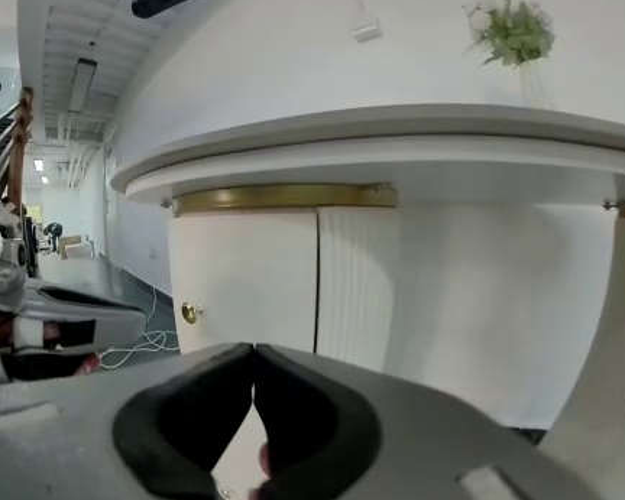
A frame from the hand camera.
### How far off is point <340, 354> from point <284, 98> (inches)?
The real-world distance between point <284, 98> and point <340, 354> is approximately 34.7in.

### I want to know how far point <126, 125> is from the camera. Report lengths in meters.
Measured from the camera, point <126, 125> is 1.694m away.

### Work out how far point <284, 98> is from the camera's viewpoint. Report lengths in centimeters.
The camera is separated from point <284, 98> by 75.2cm.

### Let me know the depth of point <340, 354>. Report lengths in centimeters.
Relative to the camera, point <340, 354> sits at a depth of 27.1cm.

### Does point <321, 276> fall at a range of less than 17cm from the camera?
no

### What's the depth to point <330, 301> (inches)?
The camera sees point <330, 301> at a depth of 9.6in.

